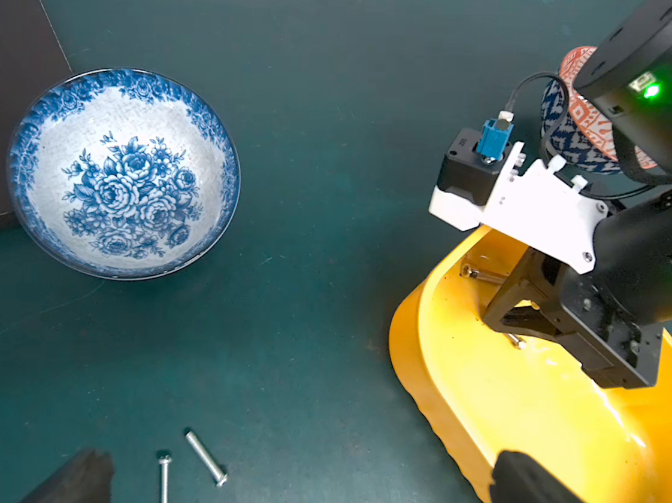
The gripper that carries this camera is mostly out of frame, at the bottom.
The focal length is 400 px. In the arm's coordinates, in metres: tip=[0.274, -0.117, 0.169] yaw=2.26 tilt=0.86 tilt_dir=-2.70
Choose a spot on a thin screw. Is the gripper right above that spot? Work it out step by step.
Thin screw: at (191, 436)
Spot straight below the gripper: (231, 436)
Error right in the image ~ -0.023 m
Error up in the image ~ 0.001 m
Image right, in the arm's axes = (cos(yaw), sin(yaw)) = (cos(2.26), sin(2.26)) = (-0.636, 0.772)
Image up, in the arm's axes = (-sin(yaw), cos(yaw)) = (-0.772, -0.636)
Move = error right * image right + error up * image up = -0.023 * (-0.636, 0.772) + 0.001 * (-0.772, -0.636) = (0.014, -0.018) m
New position = tip + move = (0.274, -0.117) + (0.014, -0.018) = (0.288, -0.135) m
Distance to move = sqrt(0.014**2 + (-0.018)**2) = 0.023 m
Lined up (within 0.02 m)? 0.023 >= 0.02, so no
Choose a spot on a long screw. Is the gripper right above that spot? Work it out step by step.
Long screw: at (163, 459)
Spot straight below the gripper: (231, 436)
Error right in the image ~ -0.038 m
Error up in the image ~ -0.010 m
Image right, in the arm's axes = (cos(yaw), sin(yaw)) = (cos(2.26), sin(2.26)) = (-0.636, 0.772)
Image up, in the arm's axes = (-sin(yaw), cos(yaw)) = (-0.772, -0.636)
Move = error right * image right + error up * image up = -0.038 * (-0.636, 0.772) + (-0.010) * (-0.772, -0.636) = (0.032, -0.023) m
New position = tip + move = (0.274, -0.117) + (0.032, -0.023) = (0.306, -0.140) m
Distance to move = sqrt(0.032**2 + (-0.023)**2) = 0.039 m
Lined up (within 0.02 m)? 0.039 >= 0.02, so no
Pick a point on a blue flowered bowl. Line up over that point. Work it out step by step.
Blue flowered bowl: at (123, 175)
Spot straight below the gripper: (231, 436)
Error right in the image ~ -0.079 m
Error up in the image ~ 0.145 m
Image right, in the arm's axes = (cos(yaw), sin(yaw)) = (cos(2.26), sin(2.26)) = (-0.636, 0.772)
Image up, in the arm's axes = (-sin(yaw), cos(yaw)) = (-0.772, -0.636)
Move = error right * image right + error up * image up = -0.079 * (-0.636, 0.772) + 0.145 * (-0.772, -0.636) = (-0.062, -0.153) m
New position = tip + move = (0.274, -0.117) + (-0.062, -0.153) = (0.212, -0.270) m
Distance to move = sqrt((-0.062)**2 + (-0.153)**2) = 0.165 m
Lined up to begin with (within 0.02 m)? 0.165 >= 0.02, so no
